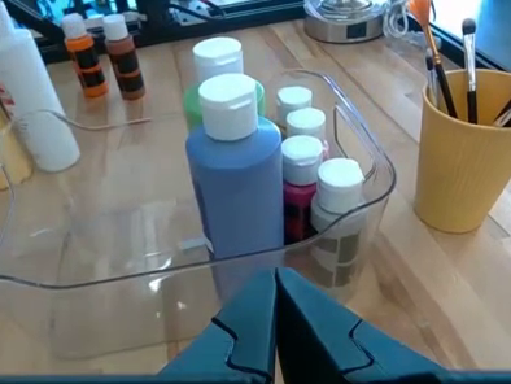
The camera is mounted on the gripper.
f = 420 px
> If a card slides sideways across the lens and the yellow cup is still visible after the dark bottle seen at (x=121, y=49) is hidden, which side did the card come from, left or right? Format: JSON
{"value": "left"}
> Is it false or true that the white cap seen at (x=227, y=90) lies on the side of the yellow cup opposite the left? Format: JSON
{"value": "false"}
> In photo terms, if a rope tied to the dark bottle seen at (x=121, y=49) is pulled leftwards, does the dark bottle seen at (x=121, y=49) move toward the centre or away from the centre? Format: JSON
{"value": "away from the centre"}
> If the gripper always grabs whichever remaining object is closest to the camera, would it grab the yellow cup earlier than the dark bottle seen at (x=121, y=49)? Format: JSON
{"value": "yes"}
